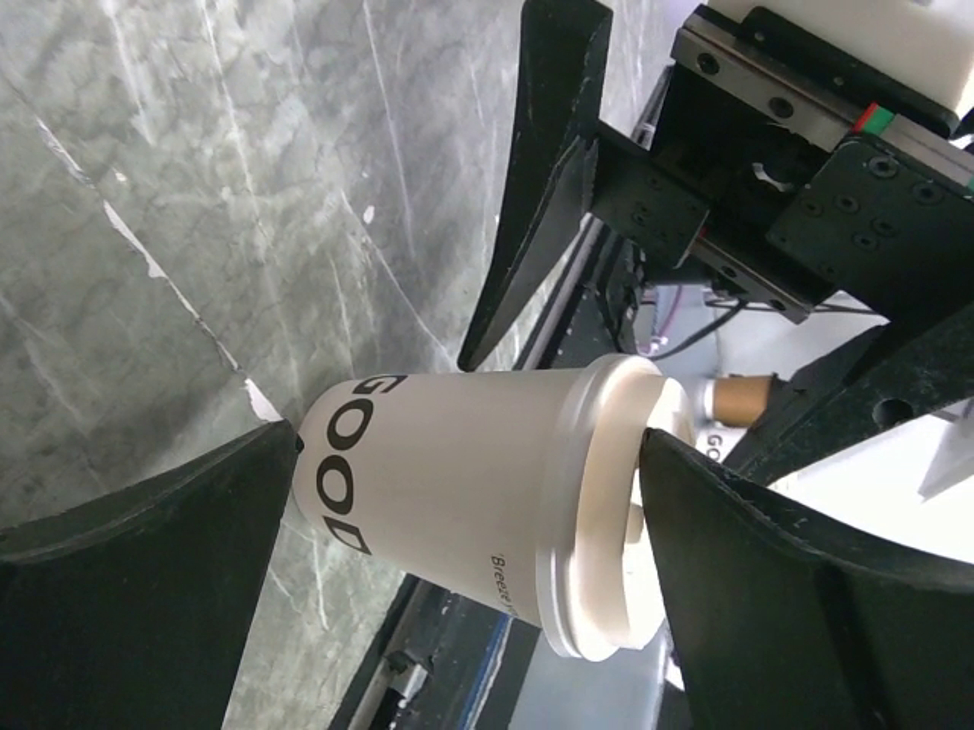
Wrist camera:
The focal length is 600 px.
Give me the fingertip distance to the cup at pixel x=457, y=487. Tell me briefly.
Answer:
Looks like 0.7 in.
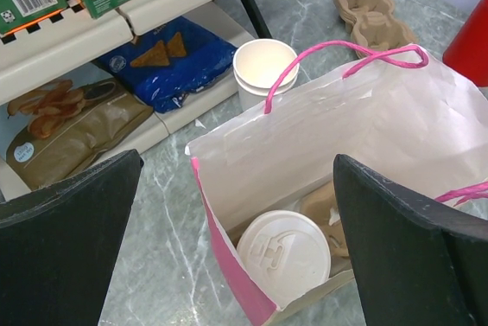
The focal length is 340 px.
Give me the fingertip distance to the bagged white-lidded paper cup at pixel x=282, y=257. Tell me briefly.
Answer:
Looks like 7.6 in.
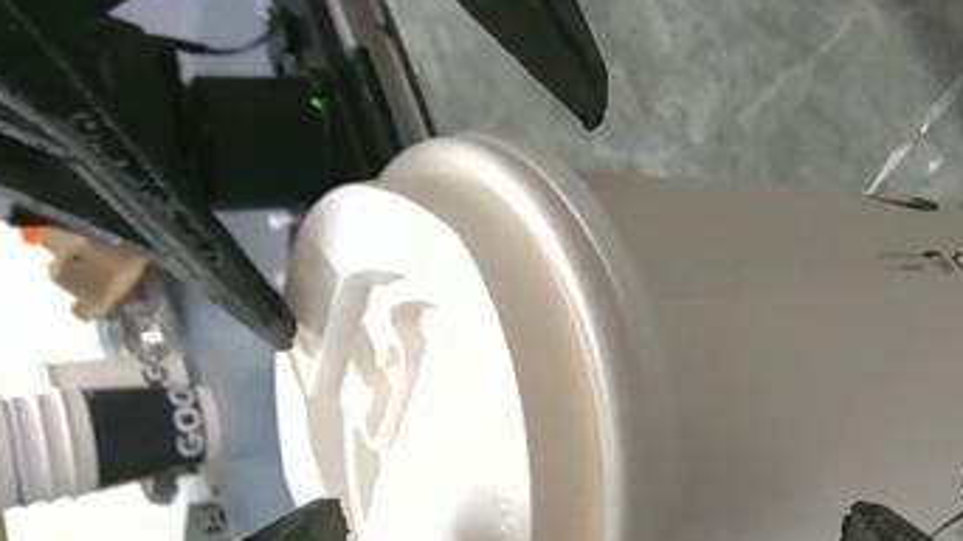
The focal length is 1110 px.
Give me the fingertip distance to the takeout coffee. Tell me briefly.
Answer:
Looks like 1.0 in.
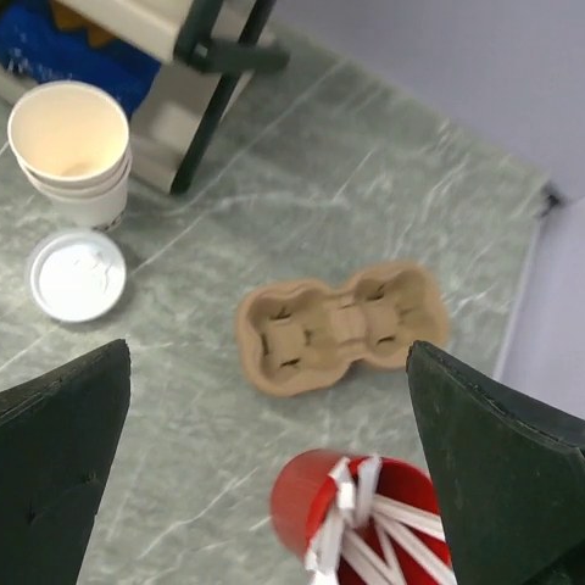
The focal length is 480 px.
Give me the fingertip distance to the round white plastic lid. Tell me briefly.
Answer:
Looks like 14.9 in.
